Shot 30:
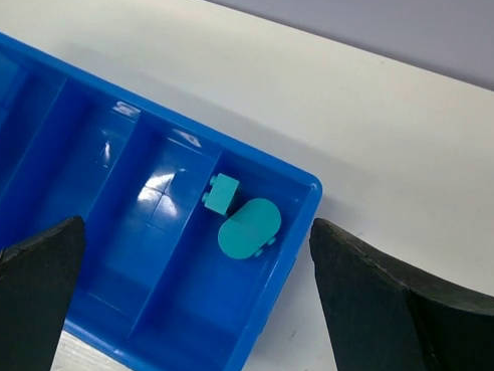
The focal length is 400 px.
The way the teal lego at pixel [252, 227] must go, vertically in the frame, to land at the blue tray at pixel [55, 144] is up.
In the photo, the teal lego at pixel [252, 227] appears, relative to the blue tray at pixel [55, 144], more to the right.
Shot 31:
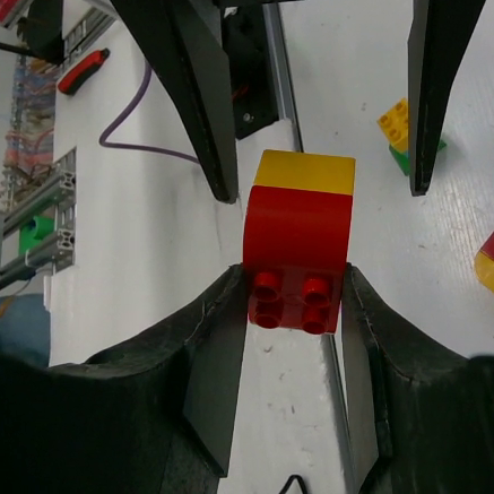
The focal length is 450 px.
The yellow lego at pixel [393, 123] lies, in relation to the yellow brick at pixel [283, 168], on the right side of it in the image.
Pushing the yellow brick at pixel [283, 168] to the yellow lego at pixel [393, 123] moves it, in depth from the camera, farther
